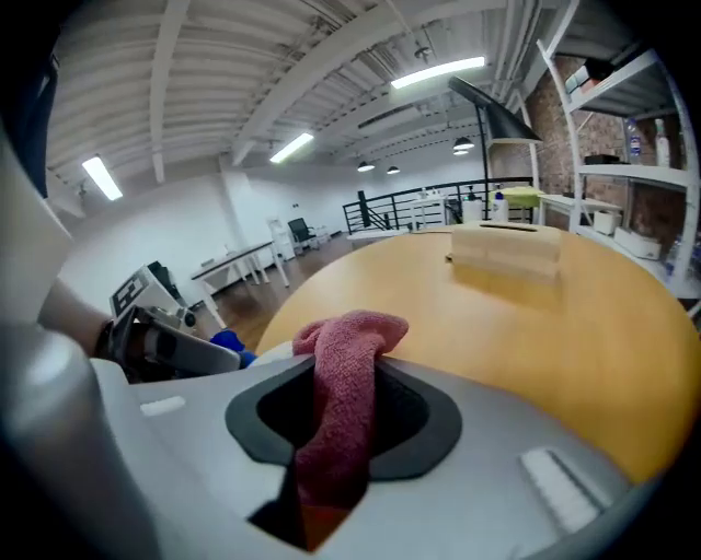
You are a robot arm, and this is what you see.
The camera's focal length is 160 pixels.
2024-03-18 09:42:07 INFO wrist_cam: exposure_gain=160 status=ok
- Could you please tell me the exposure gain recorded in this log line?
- It is 160.
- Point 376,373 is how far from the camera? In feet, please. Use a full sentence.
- Relative to the camera, point 376,373 sits at a depth of 0.3 feet.
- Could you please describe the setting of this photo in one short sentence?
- It is an indoor workspace with white walls, desks, shelving and ceiling lights.
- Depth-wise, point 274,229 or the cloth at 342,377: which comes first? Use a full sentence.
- Between point 274,229 and the cloth at 342,377, the one more in the foreground is the cloth at 342,377.
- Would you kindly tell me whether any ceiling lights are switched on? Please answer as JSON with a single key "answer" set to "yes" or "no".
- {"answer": "yes"}
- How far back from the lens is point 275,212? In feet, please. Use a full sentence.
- The estimated depth of point 275,212 from the camera is 11.9 feet.
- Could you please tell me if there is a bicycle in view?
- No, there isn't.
